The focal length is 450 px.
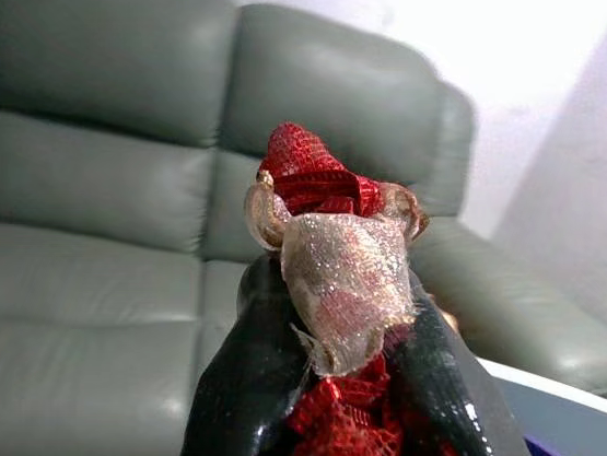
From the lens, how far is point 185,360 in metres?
0.673

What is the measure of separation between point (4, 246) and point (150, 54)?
0.460m

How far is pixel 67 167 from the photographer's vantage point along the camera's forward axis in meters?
0.887

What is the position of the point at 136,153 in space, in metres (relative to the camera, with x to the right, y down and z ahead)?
(-0.351, -0.155, 0.931)

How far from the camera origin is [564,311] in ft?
2.864

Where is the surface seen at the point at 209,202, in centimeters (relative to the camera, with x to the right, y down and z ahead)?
(-20.7, -5.4, 97.9)

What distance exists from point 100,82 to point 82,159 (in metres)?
0.156

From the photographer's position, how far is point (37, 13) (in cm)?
85.3

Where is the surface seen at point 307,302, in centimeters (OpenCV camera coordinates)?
(0.1, 1.1, 6.2)

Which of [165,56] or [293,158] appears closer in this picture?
[293,158]

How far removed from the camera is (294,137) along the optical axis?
8.7 cm

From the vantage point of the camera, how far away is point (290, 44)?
950 mm

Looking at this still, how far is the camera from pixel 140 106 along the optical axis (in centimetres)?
91.0

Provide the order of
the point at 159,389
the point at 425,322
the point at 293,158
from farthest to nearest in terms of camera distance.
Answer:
1. the point at 159,389
2. the point at 293,158
3. the point at 425,322

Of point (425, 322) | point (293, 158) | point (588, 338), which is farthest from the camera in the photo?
point (588, 338)

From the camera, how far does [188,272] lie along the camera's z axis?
0.892 m

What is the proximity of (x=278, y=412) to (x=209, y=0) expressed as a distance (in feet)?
3.433

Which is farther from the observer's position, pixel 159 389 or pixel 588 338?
pixel 588 338

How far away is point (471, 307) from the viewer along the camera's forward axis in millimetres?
906

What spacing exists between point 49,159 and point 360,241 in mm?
977

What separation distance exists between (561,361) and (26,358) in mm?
870
